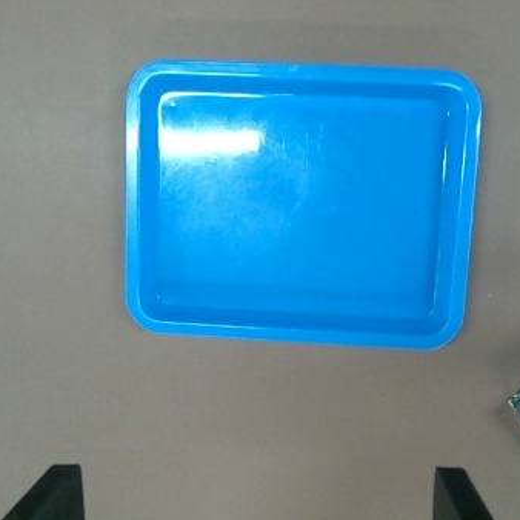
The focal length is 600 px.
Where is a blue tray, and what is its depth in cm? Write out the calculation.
Position in the image: (300, 203)
Edge pixels: (127, 194), (474, 212)
Apparent size = sqrt((474 - 127)**2 + (212 - 194)**2) = 347 px
True size ~ 33.5 cm
Depth = focal length * true size / apparent size = 600 * 33.5 / 347 = 57.9 cm
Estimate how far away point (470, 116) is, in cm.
55.0
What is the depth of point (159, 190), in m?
0.605
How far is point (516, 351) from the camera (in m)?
0.613
